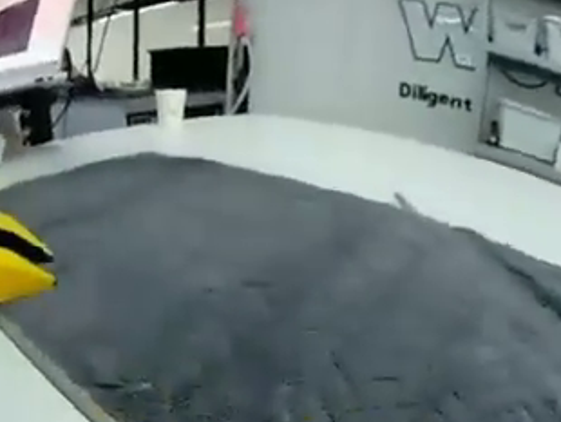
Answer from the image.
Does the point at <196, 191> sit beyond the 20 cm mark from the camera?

Yep

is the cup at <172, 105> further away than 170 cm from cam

Nope

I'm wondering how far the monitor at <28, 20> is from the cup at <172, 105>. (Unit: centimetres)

37.9

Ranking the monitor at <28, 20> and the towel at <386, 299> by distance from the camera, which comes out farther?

monitor

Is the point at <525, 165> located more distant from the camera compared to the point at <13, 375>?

Yep

